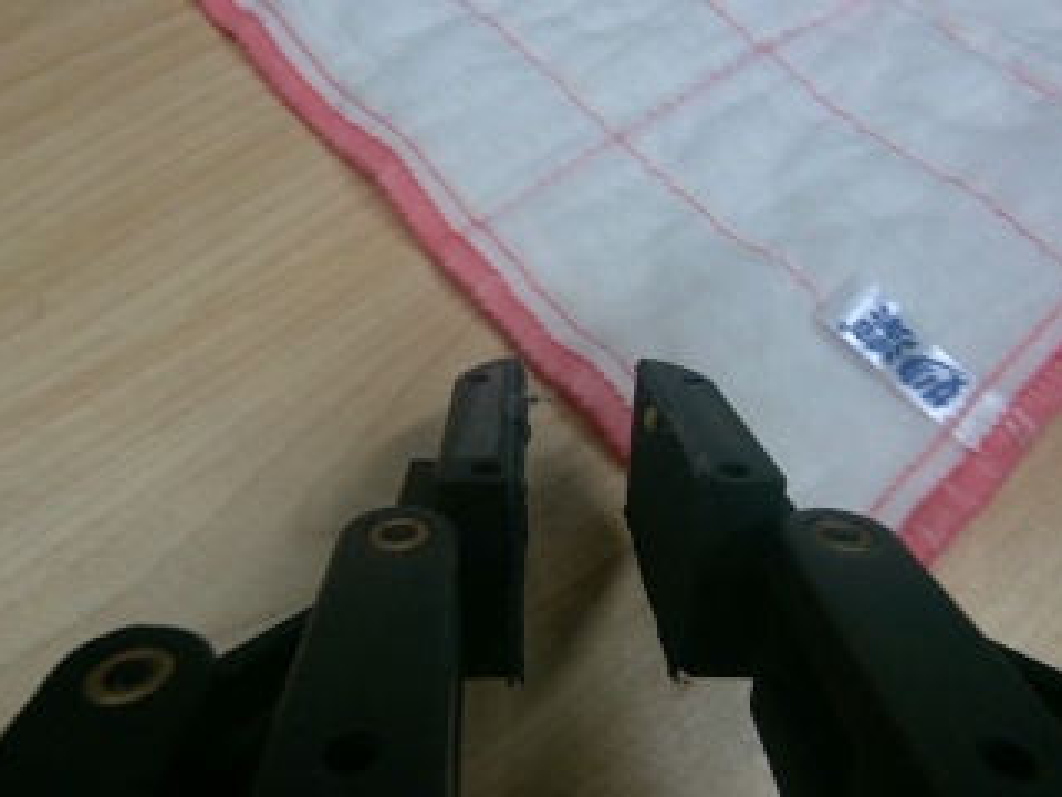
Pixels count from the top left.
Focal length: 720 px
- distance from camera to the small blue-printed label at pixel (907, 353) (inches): 5.2
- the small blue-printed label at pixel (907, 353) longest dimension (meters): 0.030
